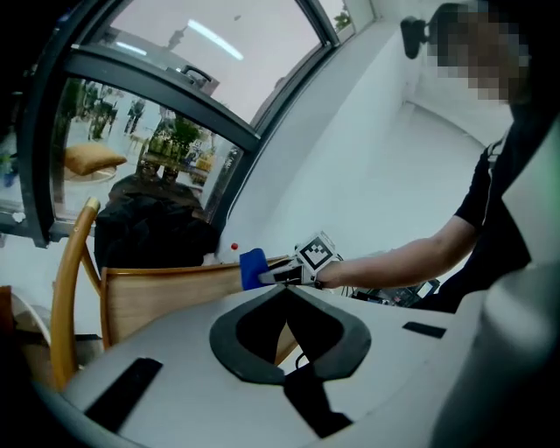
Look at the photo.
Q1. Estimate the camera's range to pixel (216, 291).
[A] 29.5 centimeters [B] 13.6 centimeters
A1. [A]

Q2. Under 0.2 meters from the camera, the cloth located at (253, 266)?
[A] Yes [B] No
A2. [B]

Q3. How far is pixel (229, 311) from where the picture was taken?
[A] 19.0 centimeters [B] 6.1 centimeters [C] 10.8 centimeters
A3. [B]

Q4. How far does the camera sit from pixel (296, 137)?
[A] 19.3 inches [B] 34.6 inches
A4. [A]

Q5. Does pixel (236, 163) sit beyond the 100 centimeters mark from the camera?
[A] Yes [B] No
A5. [B]

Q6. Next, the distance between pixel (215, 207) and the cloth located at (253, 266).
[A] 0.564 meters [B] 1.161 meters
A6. [A]

